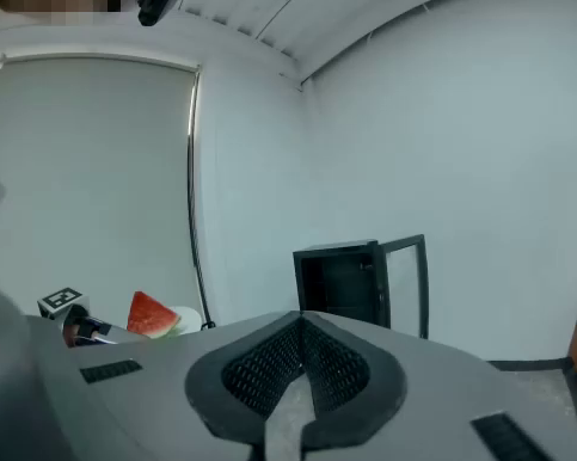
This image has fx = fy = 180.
* **excess range of the point at (229,176) relative to the fridge near (356,276):** 28.6 centimetres
* **distance between the point at (417,118) and the fridge near (356,276):** 117.1 centimetres
* **distance camera to the point at (418,284):** 79.4 centimetres
* **Distance (the point at (229,176), the point at (372,117)):** 120.4 centimetres
* **the point at (417,118) depth (from camera):** 96.3 centimetres
* **greater camera distance (the point at (330,301), the point at (372,117)):** The point at (372,117)
* **the point at (246,233) z distance from camera:** 116.1 centimetres
* **Euclidean distance the point at (184,84) to the point at (330,301):** 200.5 centimetres
